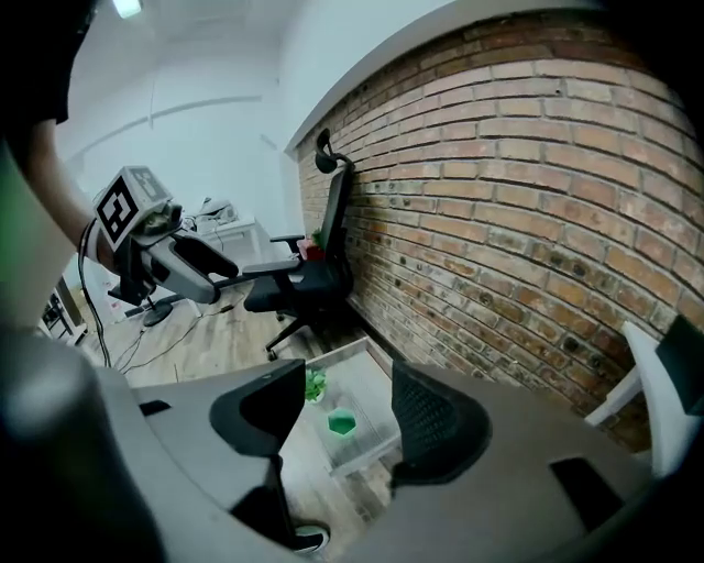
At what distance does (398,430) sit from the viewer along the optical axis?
35.5 centimetres

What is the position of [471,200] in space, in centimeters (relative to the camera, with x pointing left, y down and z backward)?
(-34.6, -23.0, -39.1)

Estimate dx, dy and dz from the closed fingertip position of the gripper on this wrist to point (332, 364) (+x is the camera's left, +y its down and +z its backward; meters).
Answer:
(0.057, 0.248, -0.454)

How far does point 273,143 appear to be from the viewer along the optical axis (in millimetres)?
1404

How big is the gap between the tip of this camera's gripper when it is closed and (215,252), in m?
0.247

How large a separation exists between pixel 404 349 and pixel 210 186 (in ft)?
7.251

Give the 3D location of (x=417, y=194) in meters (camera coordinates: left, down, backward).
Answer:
(-0.242, -0.314, -0.542)

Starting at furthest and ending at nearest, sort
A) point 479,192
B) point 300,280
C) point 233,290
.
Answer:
point 233,290, point 300,280, point 479,192

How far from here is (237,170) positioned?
1.343 m

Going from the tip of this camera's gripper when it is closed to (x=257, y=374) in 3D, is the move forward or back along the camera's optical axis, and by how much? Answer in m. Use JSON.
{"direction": "back", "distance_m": 0.042}

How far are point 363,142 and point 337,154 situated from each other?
14.3 centimetres

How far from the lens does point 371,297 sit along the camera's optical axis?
39.38 inches

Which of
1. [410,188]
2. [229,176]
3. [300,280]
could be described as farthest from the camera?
[229,176]

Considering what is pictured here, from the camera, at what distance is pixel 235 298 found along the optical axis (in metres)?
1.595

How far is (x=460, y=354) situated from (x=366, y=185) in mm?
856

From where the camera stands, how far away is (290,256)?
107.8 centimetres

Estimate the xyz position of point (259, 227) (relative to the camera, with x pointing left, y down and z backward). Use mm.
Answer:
(1020, -600, -1685)

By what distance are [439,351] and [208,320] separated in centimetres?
182.7

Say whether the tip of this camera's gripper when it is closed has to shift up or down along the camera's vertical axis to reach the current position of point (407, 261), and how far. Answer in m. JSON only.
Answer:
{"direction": "up", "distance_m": 0.135}

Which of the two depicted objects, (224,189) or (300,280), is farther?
(224,189)

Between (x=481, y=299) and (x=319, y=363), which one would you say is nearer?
(x=481, y=299)

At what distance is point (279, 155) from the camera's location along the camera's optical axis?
1485mm

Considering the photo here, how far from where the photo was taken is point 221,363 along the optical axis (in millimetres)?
898

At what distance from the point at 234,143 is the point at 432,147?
192.9cm

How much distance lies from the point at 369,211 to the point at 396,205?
0.631 feet

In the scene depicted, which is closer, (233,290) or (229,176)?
(229,176)

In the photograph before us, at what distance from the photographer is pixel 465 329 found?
0.509 meters
